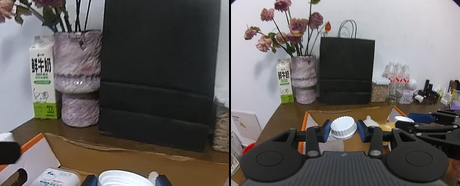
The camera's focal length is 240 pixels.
> What distance separates the spot at (4,123) from the camera?
Options: 194 centimeters | 284 centimeters | 133 centimeters | 91 centimeters
91 centimeters
> What margin of depth does the spot at (32,110) have over the spot at (129,145)?
Options: 51 centimeters | 10 centimeters | 30 centimeters | 18 centimeters
30 centimeters
> what is distance between the white packet at (53,180) and the spot at (179,176)
Options: 67 centimeters | 126 centimeters | 19 centimeters | 36 centimeters
19 centimeters
> Which is nearest the camera out of the spot at (98,25) and the white packet at (53,180)?
Options: the spot at (98,25) | the white packet at (53,180)
the white packet at (53,180)
> how far is the spot at (4,123) from the spot at (149,48) in real life
Options: 70 centimeters | 33 centimeters | 16 centimeters
70 centimeters
> Please compute the straight-line distance between the spot at (98,25) and the spot at (129,145).
Options: 193 centimeters | 107 centimeters | 60 centimeters | 33 centimeters
33 centimeters
> If you measured from the camera, would the spot at (179,176) or the spot at (149,48) be closer?
Options: the spot at (179,176) | the spot at (149,48)
the spot at (179,176)
> How far is the spot at (221,111) from where the picture was taken?
Options: 199 centimeters | 96 centimeters | 46 centimeters | 413 centimeters
46 centimeters
